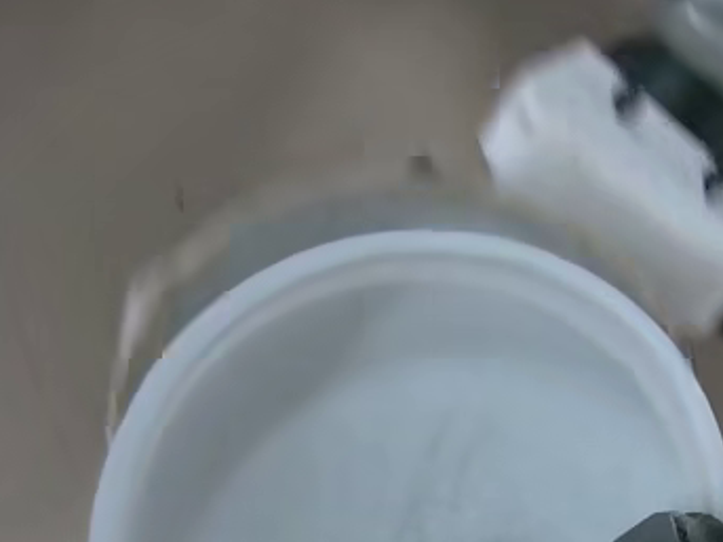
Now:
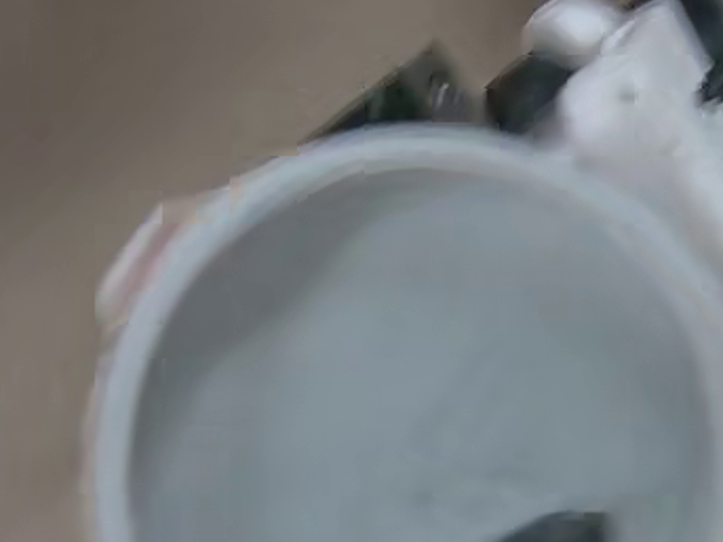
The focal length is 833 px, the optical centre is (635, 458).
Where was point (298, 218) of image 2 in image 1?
moved
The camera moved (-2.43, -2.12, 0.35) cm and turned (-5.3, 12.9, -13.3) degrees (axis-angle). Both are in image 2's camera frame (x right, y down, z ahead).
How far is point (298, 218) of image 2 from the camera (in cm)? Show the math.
Match in image 1: it moved, so can't triangulate
Estimated depth: about 8.3 cm
